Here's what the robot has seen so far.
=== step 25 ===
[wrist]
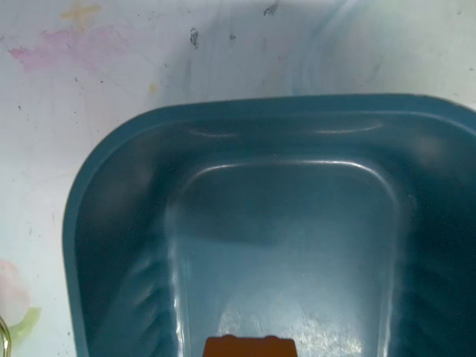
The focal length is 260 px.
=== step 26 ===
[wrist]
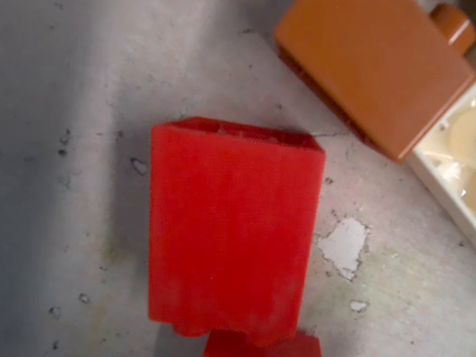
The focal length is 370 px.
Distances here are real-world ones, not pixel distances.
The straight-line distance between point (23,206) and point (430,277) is 0.118 metres.
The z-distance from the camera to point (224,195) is 0.074 metres.
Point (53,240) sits 0.113 metres from the camera.
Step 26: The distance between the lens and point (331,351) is 0.109 metres.
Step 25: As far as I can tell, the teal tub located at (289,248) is 0.149 metres from the camera.
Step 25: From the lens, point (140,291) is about 0.136 metres away.
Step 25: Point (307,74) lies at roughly 0.148 metres from the camera.
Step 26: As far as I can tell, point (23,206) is 0.112 metres from the camera.
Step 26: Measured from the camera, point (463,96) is 0.068 metres away.
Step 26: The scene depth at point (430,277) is 0.100 metres.
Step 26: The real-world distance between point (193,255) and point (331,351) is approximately 0.062 metres.
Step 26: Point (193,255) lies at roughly 0.077 metres from the camera.
